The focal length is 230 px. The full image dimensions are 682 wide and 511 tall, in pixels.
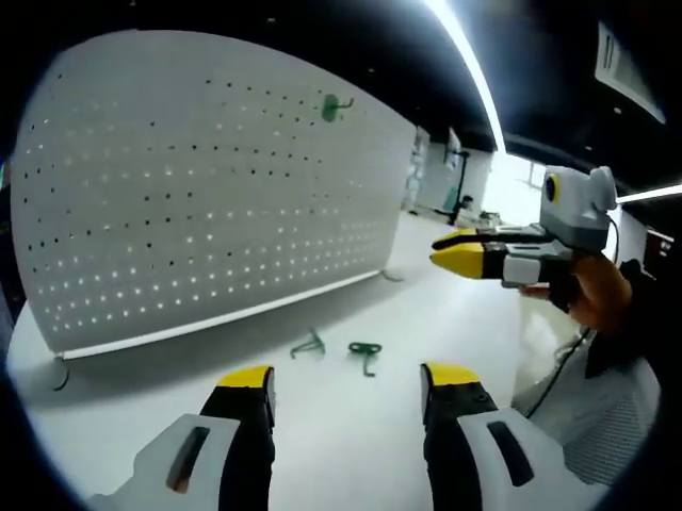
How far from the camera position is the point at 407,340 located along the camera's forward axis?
32.8cm

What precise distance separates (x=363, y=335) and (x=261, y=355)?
151 mm

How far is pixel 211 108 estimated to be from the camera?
0.560ft

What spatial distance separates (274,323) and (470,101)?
443.2 cm

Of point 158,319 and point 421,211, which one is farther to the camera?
point 421,211

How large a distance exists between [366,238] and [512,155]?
5.374 meters

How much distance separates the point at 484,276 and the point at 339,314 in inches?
9.87

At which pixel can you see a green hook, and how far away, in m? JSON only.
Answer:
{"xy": [366, 353], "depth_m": 0.286}

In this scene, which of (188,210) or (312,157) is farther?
(312,157)

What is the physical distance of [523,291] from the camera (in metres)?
0.210

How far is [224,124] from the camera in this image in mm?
191

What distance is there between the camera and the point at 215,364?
213 millimetres

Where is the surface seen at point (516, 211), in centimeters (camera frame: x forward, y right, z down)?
(378.0, 370.4, -105.9)

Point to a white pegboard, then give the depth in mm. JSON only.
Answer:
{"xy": [203, 191], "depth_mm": 207}

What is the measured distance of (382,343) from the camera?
1.030 feet

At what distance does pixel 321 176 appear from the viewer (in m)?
0.322

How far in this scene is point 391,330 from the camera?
346 mm

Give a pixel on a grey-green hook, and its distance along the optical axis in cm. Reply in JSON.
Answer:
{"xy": [308, 346], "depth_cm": 28.2}

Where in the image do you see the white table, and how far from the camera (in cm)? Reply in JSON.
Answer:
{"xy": [448, 319], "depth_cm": 39.7}

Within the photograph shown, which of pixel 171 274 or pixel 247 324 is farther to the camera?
pixel 247 324

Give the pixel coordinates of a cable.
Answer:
(559, 375)

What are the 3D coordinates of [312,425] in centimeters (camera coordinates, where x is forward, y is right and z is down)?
(17.5, -3.1, 15.9)
